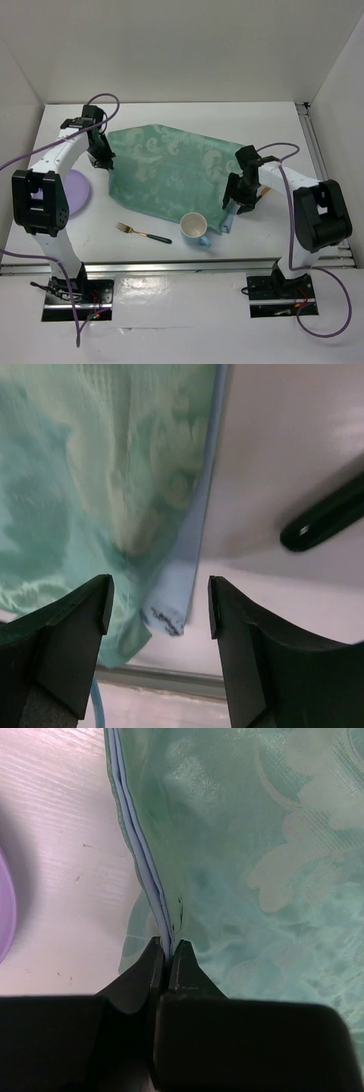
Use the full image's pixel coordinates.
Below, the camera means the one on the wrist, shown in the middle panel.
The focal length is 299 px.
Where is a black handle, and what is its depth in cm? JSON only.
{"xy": [346, 507], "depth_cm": 11.0}
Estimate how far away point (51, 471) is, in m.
0.14
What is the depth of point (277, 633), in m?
0.08
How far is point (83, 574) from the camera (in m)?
0.18
